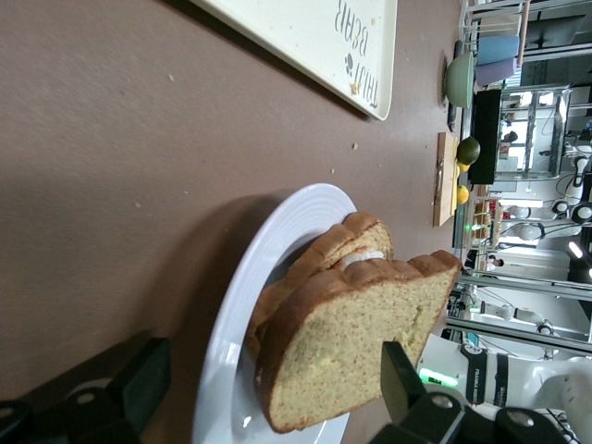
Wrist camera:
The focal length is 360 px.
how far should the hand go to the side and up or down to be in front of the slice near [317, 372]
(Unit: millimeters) right: 21 and down: 23
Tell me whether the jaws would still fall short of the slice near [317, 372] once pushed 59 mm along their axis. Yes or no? No.
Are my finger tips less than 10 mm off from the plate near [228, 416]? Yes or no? No.
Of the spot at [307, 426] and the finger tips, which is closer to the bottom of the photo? The spot at [307, 426].
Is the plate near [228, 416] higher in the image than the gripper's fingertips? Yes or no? No.
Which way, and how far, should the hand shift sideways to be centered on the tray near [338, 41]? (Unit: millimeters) right: 43
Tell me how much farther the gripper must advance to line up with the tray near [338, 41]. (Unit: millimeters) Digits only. 155
